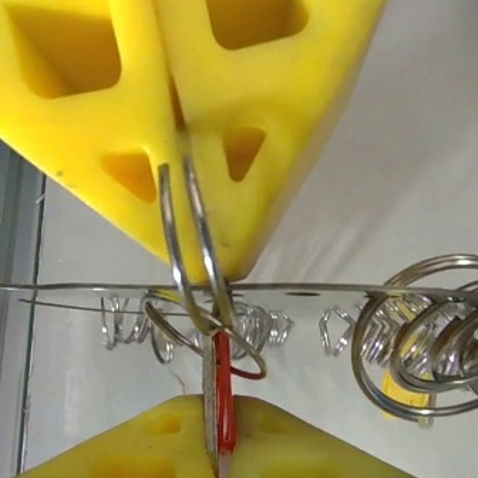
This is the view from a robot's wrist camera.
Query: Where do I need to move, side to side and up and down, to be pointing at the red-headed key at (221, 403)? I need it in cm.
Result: Right by 0.0 cm / up by 1.6 cm.
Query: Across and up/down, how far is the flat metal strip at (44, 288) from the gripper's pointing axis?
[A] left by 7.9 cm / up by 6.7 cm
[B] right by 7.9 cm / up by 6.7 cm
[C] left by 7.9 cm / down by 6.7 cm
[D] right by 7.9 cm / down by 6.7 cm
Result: C
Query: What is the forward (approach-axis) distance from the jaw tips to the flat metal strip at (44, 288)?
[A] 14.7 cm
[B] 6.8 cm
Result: A
